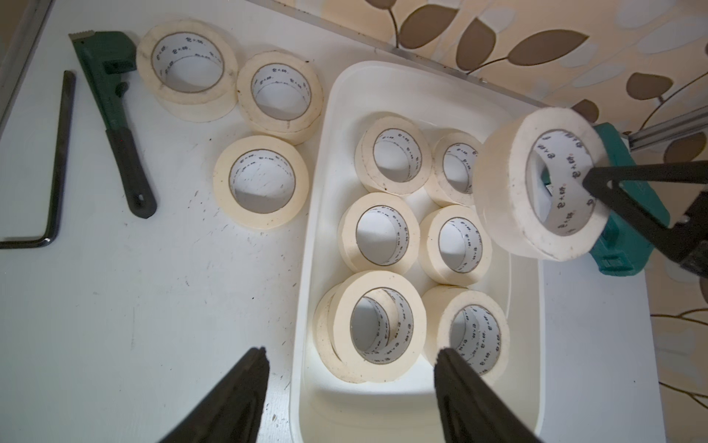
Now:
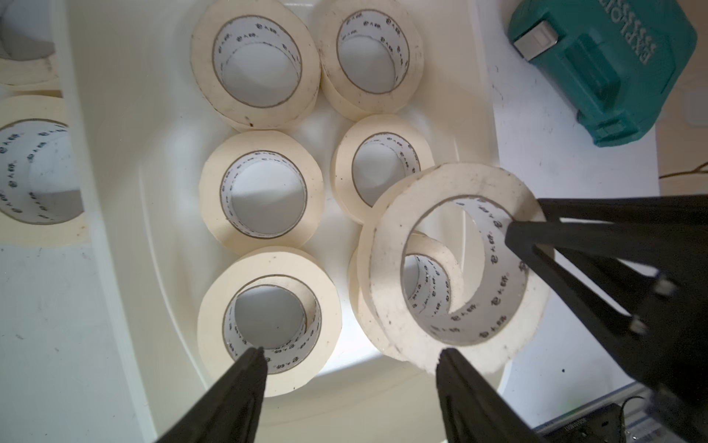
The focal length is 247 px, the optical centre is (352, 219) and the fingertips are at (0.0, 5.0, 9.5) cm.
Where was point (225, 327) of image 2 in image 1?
[351, 319]
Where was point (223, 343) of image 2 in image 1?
[349, 328]
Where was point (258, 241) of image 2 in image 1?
[372, 265]
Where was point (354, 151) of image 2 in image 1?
[442, 224]
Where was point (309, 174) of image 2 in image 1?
[412, 230]
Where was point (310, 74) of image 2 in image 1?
[425, 169]
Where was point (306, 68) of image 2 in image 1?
[424, 165]
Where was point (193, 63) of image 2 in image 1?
[363, 145]
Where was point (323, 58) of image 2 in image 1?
[434, 163]
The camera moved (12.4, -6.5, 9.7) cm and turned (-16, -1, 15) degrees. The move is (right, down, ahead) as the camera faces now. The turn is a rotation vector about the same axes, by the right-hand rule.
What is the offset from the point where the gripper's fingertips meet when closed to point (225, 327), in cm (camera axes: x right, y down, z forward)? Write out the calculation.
Match in image 1: (351, 319)
Lens distortion: small
With the camera's turn undone = (351, 319) rotated by (16, 1, -15) degrees = (371, 242)
Parallax in x = 371 - 225 = 146 px
Pixels from centre = 371 - 352 = 19 px
Depth = (focal length * move right - pixels from centre * move ahead) / parallax = (247 * 12.4 - 19 * 9.7) / 146 = (3062.8 - 184.3) / 146 = 2878.5 / 146 = 19.7 cm
Right of the camera ~ -10.1 cm
Down from the camera ~ 8.0 cm
Offset = (right, down, depth) - fingertips = (-10.1, 8.0, 19.7) - (0.0, 5.0, 9.5) = (-10.1, 3.0, 10.2) cm
Between the fingers? no
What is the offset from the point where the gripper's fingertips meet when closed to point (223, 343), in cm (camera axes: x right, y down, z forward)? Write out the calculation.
Match in image 1: (349, 328)
Lens distortion: small
With the camera's turn undone = (349, 328) rotated by (16, 1, -15) degrees = (371, 250)
Parallax in x = 371 - 223 = 148 px
Pixels from centre = 371 - 352 = 19 px
Depth = (focal length * move right - pixels from centre * move ahead) / parallax = (247 * 12.4 - 19 * 9.7) / 148 = (3062.8 - 184.3) / 148 = 2878.5 / 148 = 19.4 cm
Right of the camera ~ -10.1 cm
Down from the camera ~ 9.1 cm
Offset = (right, down, depth) - fingertips = (-10.1, 9.1, 19.4) - (0.0, 5.0, 9.5) = (-10.1, 4.1, 9.9) cm
Between the fingers? no
